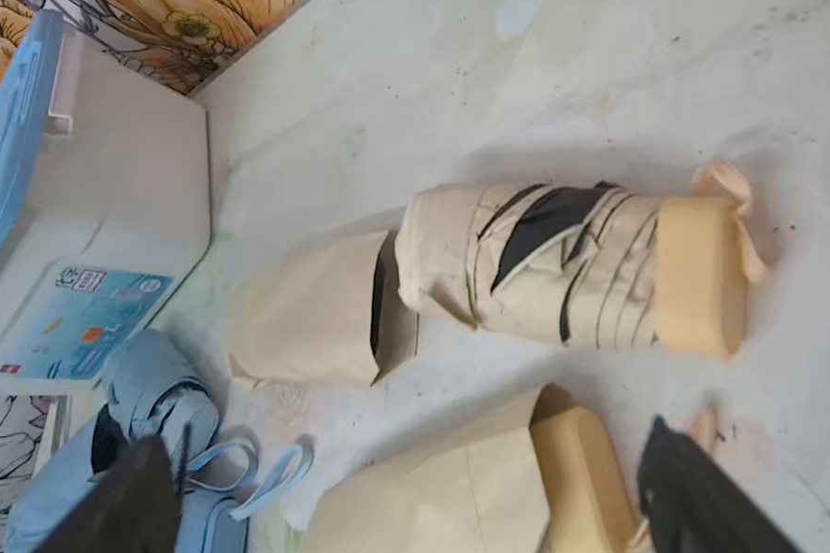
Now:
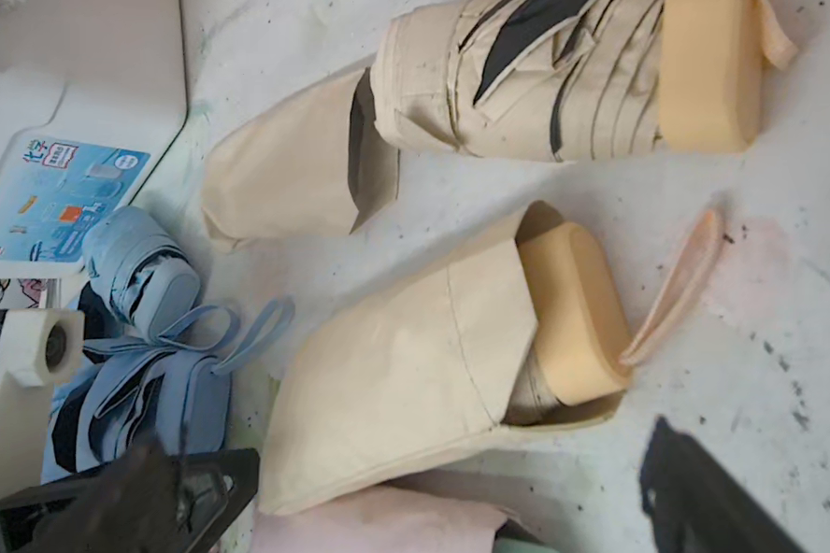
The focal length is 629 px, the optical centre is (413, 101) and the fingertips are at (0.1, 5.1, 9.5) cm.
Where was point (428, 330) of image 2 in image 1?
[448, 509]
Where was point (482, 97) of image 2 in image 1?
[499, 286]
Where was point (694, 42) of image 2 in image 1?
[684, 259]
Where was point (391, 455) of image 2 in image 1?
out of view
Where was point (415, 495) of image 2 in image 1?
out of view
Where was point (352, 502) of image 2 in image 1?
out of view
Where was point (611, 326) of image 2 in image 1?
[617, 514]
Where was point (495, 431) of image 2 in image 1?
out of view
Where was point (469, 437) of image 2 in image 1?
out of view
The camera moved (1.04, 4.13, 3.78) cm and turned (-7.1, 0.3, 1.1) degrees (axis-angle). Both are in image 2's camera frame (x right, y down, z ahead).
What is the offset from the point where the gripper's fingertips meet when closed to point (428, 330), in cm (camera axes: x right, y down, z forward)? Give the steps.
Same point in image 1: (448, 509)
Lens distortion: small, but non-square pixels can throw off triangulation
Depth by eye ≈ 23.5 cm
Right of the camera ≈ 0.6 cm
Down from the camera ≈ 8.0 cm
Offset = (right, down, depth) − fingertips = (0.6, 8.0, 23.5) − (0.1, 5.1, 9.5) = (0.5, 2.9, 14.0) cm
Is that point where the fingertips would close? no
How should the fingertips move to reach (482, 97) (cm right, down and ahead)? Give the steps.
Same point in image 1: (499, 286)
Lens distortion: small, but non-square pixels can throw off triangulation
Depth by eye ≈ 24.5 cm
Right of the camera = (x − centre x) × depth ÷ focal length = (482 − 413) × 24.5 ÷ 629 = 2.7 cm
Down from the camera = (y − centre y) × depth ÷ focal length = (97 − 101) × 24.5 ÷ 629 = -0.2 cm
Offset = (right, down, depth) − fingertips = (2.7, -0.2, 24.5) − (0.1, 5.1, 9.5) = (2.6, -5.3, 15.0) cm
Is that point where the fingertips would close? no
